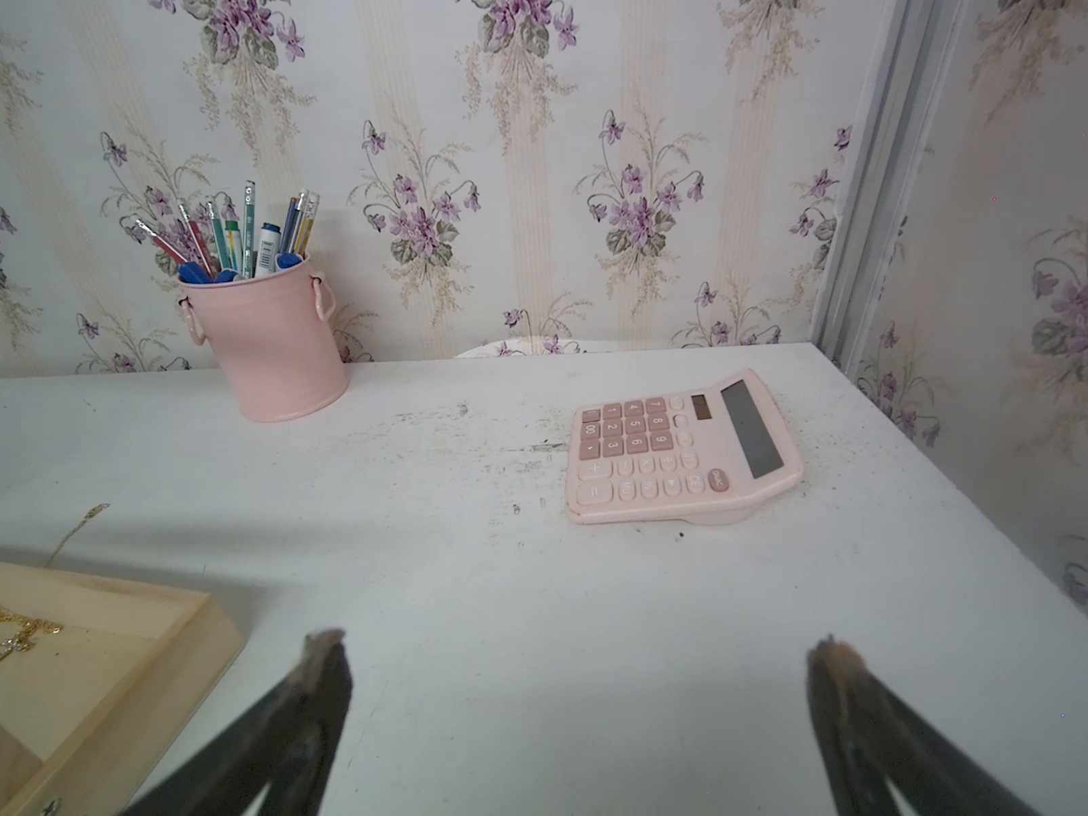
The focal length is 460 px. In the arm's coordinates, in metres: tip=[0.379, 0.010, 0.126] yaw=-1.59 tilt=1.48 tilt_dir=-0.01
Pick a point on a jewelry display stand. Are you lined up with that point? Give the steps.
Jewelry display stand: pixel (41, 732)
Going straight down, the gripper lands: below the picture
Offset right in the picture ≈ -0.238 m
Offset up in the picture ≈ 0.044 m
Picture right, in the arm's axes = (cos(yaw), sin(yaw)) = (cos(-1.59), sin(-1.59)) = (-0.019, -1.000)
Picture up, in the arm's axes = (-sin(yaw), cos(yaw)) = (1.000, -0.019)
Move = offset right × picture right + offset up × picture up = -0.238 × (-0.019, -1.000) + 0.044 × (1.000, -0.019) = (0.049, 0.237) m
Target = tip + move = (0.379, 0.010) + (0.049, 0.237) = (0.428, 0.247) m
Distance to move = √(0.049² + 0.237²) = 0.242 m
Lined up (within 0.02 m)? 0.242 ≥ 0.02, so no
